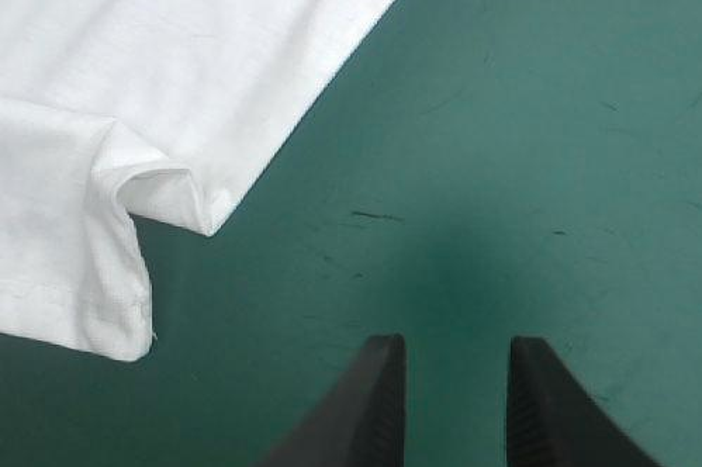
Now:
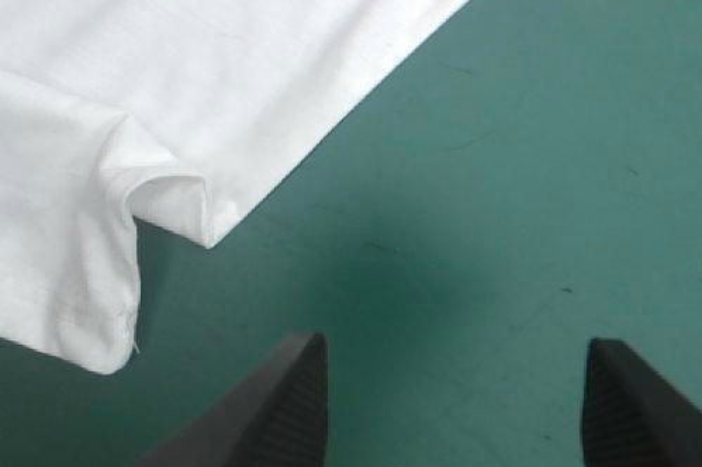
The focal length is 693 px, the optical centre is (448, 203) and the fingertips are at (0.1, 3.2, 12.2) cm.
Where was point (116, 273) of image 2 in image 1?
[125, 268]
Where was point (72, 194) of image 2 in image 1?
[78, 202]
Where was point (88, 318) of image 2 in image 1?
[107, 311]
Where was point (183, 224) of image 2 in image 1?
[181, 216]
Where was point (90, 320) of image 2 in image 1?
[109, 313]
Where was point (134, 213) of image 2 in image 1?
[132, 210]
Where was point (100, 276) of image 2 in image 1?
[111, 272]
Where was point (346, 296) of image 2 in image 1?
[345, 264]
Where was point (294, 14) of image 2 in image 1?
[259, 6]
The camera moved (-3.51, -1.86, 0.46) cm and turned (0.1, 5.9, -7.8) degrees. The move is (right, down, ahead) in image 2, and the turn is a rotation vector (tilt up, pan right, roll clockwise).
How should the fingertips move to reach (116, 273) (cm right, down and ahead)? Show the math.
Same point in image 1: (125, 268)
Lens distortion: small
With the camera's turn undone = (125, 268) rotated by (-0.1, -5.9, 7.8) degrees = (27, 221)
Disparity in x = 27 - 116 = -89 px
Pixels from centre = 27 - 448 = -421 px
Depth = (focal length × move right - pixels from centre × move ahead) / disparity = (693 × (-3.51) - (-421) × 0.46) / (-89) = (-2432.43 - (-193.66)) / (-89) = -2238.77 / (-89) = 25.2 cm
Right of the camera = (x - centre x) × depth / focal length = (116 - 448) × 25.2 / 693 = -12.1 cm
Down from the camera = (y - centre y) × depth / focal length = (273 - 203) × 25.2 / 693 = 2.5 cm
From the fingertips = (right, down, depth) - fingertips = (-12.1, 2.5, 25.2) - (0.1, 3.2, 12.2) = (-12.2, -0.7, 13.0) cm
Between the fingers? no
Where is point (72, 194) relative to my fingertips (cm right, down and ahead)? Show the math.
Same point in image 1: (78, 202)
Lens distortion: small
With the camera's turn undone = (78, 202) rotated by (-0.1, -5.9, 7.8) degrees = (-15, 145)
Disparity in x = -15 - 72 = -87 px
Pixels from centre = -15 - 448 = -463 px
Depth = (focal length × move right - pixels from centre × move ahead) / disparity = (693 × (-3.51) - (-463) × 0.46) / (-87) = (-2432.43 - (-212.98)) / (-87) = -2219.45 / (-87) = 25.5 cm
Right of the camera = (x - centre x) × depth / focal length = (72 - 448) × 25.5 / 693 = -13.8 cm
Down from the camera = (y - centre y) × depth / focal length = (194 - 203) × 25.5 / 693 = -0.3 cm
From the fingertips = (right, down, depth) - fingertips = (-13.8, -0.3, 25.5) - (0.1, 3.2, 12.2) = (-13.9, -3.5, 13.3) cm
Between the fingers? no
